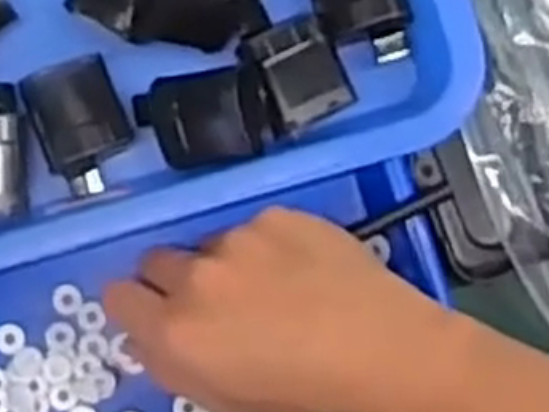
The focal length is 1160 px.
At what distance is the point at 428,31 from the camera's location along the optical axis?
0.481 m

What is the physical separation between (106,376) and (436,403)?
15.2cm

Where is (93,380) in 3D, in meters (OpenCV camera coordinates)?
(-0.081, 0.078, 0.513)

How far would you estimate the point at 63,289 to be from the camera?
1.702 feet

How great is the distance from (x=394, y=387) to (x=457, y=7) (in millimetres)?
153

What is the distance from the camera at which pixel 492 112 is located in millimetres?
504

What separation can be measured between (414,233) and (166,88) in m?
0.123

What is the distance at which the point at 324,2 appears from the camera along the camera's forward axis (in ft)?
1.695

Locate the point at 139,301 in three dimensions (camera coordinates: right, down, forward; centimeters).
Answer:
(-5.3, 3.8, 45.7)

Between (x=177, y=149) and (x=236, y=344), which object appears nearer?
(x=236, y=344)

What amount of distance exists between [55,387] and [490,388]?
0.191m

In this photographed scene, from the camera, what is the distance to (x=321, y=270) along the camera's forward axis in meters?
0.448

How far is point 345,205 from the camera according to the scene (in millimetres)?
526

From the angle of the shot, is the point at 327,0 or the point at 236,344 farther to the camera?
the point at 327,0

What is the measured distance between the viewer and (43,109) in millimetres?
477

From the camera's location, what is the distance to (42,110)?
18.80 inches

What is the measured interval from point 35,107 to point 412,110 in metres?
0.155

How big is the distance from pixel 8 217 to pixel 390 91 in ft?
0.555

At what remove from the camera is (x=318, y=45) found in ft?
1.566

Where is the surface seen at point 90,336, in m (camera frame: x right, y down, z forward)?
(-0.083, 0.058, 0.517)
